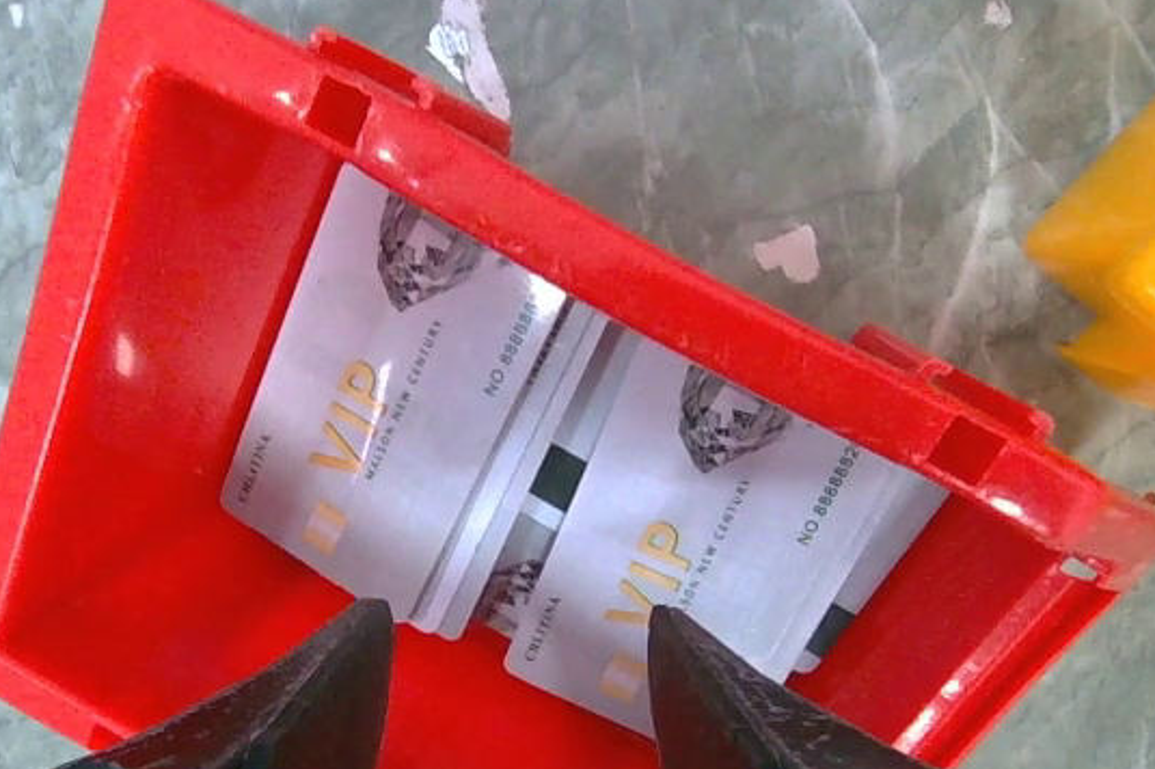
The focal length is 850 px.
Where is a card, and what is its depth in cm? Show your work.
Position in the image: (413, 333)
Edge pixels: (276, 343), (491, 450)
Size in the image = √((491 - 276)² + (450 - 343)²) = 240 px
Real size ≈ 5.3 cm
Distance = focal length · real size / size in the image = 850 · 5.3 / 240 = 18.8 cm
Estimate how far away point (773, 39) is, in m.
0.16
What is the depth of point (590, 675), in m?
0.20
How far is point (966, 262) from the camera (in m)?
0.17
